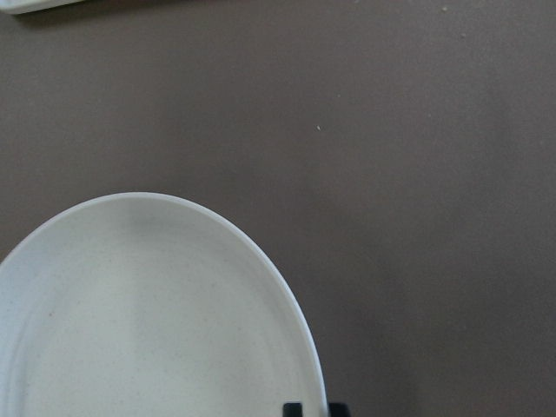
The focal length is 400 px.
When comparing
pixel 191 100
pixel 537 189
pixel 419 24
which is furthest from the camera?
pixel 191 100

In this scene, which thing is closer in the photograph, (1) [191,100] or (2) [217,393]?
(2) [217,393]

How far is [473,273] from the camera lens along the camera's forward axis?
0.181 metres

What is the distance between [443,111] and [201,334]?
6.47 inches

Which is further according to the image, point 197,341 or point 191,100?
point 191,100

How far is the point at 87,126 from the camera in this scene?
251 millimetres

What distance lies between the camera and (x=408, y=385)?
179 mm

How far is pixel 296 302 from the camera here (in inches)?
7.64

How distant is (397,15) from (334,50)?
38 millimetres

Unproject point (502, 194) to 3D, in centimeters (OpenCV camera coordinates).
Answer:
(10.3, -0.6, 18.5)

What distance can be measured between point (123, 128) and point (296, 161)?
0.111m

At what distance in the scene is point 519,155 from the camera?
0.187 metres

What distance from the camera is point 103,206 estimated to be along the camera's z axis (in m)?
0.211

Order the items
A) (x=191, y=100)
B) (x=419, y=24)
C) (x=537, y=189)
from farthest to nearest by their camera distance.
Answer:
(x=191, y=100) > (x=419, y=24) > (x=537, y=189)

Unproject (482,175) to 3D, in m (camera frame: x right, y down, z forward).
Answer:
(0.096, -0.015, 0.189)

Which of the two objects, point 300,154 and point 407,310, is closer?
point 407,310

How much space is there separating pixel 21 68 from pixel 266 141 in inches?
7.42

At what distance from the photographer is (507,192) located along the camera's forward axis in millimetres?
185

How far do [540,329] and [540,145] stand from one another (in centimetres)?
8.3

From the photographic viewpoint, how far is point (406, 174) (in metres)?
0.198

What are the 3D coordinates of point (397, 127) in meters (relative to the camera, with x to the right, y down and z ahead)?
(0.060, -0.040, 0.203)

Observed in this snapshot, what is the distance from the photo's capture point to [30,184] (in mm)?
253

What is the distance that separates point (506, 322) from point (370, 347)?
0.060 meters
